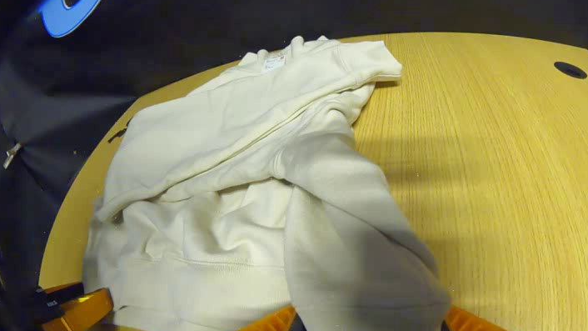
Input: Compare the depth of point <247, 68> and the sweatshirt at <221, 193>. Which is farther?
Output: point <247, 68>
Input: From the camera's viewpoint, is point <533, 266> closer in than point <186, 218>? Return a boolean.
Output: true
Input: In this photo, does point <486, 180> lie less than 0.3 m from the point the shot was taken from? Return a boolean.
Output: true
Input: Which object, point <146, 299> or point <337, 3>, has more distance to the camera?
Output: point <337, 3>
Input: what is distance of point <391, 0> to the camera
Report lengths in metres. A rough figure will do.
Output: 0.33 m
